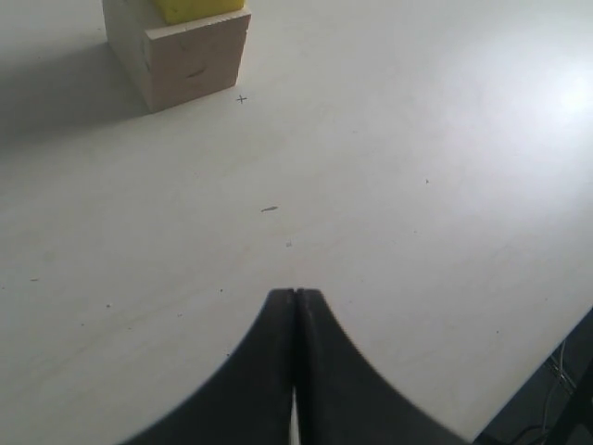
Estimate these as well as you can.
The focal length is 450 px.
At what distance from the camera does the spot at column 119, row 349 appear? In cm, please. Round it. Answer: 28 cm
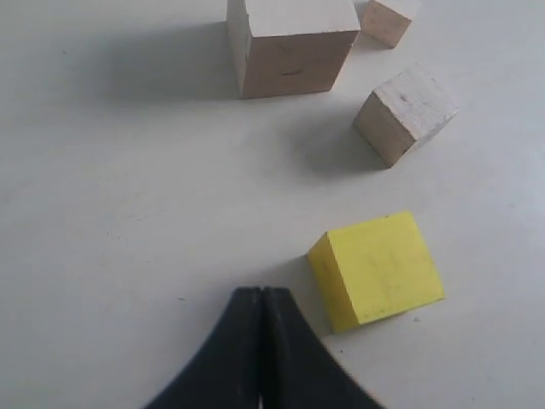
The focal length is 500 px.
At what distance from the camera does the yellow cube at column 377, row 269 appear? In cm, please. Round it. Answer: 31 cm
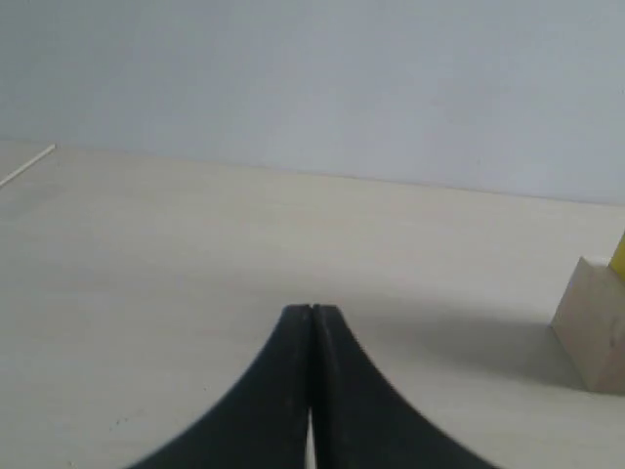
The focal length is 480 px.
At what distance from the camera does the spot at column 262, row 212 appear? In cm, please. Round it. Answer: 57 cm
